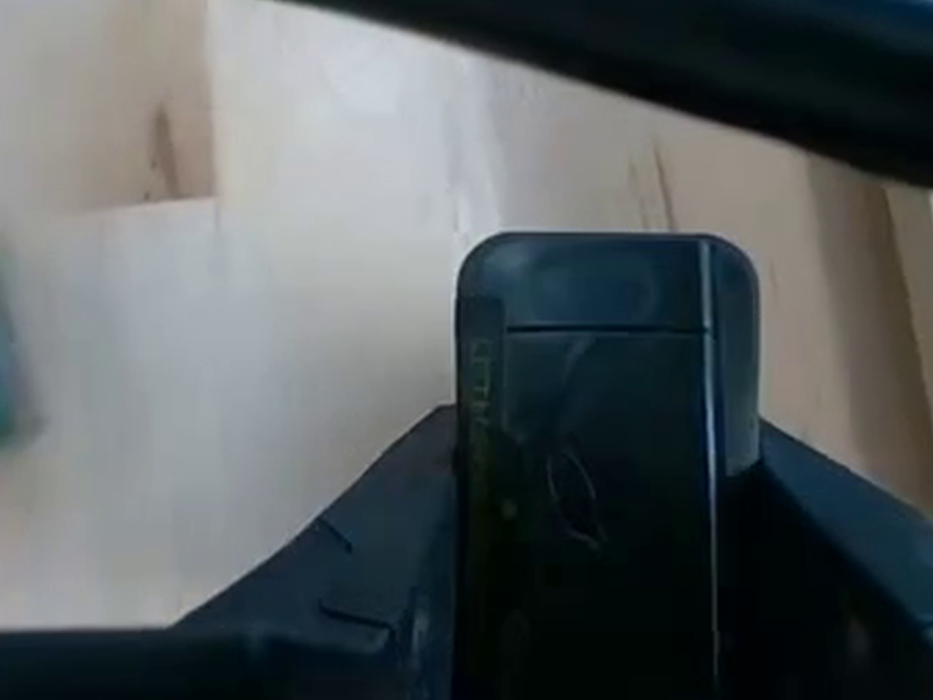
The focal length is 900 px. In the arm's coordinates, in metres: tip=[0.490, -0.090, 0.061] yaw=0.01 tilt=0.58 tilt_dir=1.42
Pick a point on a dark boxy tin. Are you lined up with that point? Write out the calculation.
Dark boxy tin: pixel (604, 441)
Where the gripper would land: (601, 444)
Gap right in the picture ≈ -0.005 m
Gap up in the picture ≈ -0.001 m
Picture right, in the arm's axes = (cos(yaw), sin(yaw)) = (cos(0.01), sin(0.01)) = (1.000, 0.010)
Picture up, in the arm's axes = (-sin(yaw), cos(yaw)) = (-0.010, 1.000)
Move = gap right × picture right + gap up × picture up = -0.005 × (1.000, 0.010) + (-0.001) × (-0.010, 1.000) = (-0.005, -0.001) m
Goal = tip + move = (0.490, -0.090) + (-0.005, -0.001) = (0.485, -0.091) m
Distance to move = √((-0.005)² + (-0.001)²) = 0.005 m
Lined up (within 0.02 m)? 0.005 < 0.02, so yes
